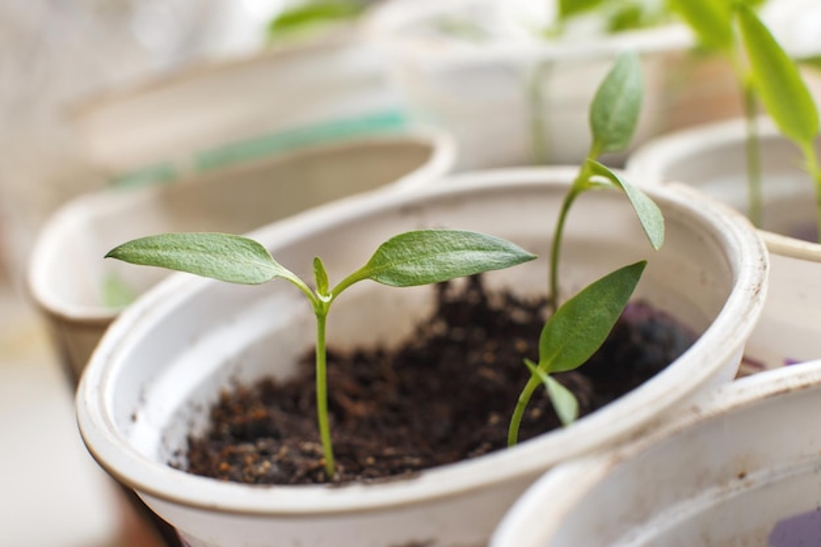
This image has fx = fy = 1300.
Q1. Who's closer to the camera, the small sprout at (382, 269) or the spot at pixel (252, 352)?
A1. I'd say the small sprout at (382, 269).

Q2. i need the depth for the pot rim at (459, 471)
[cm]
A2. Estimated at 13.0 cm.

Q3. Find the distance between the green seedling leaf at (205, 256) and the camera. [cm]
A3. Its depth is about 14.8 cm.

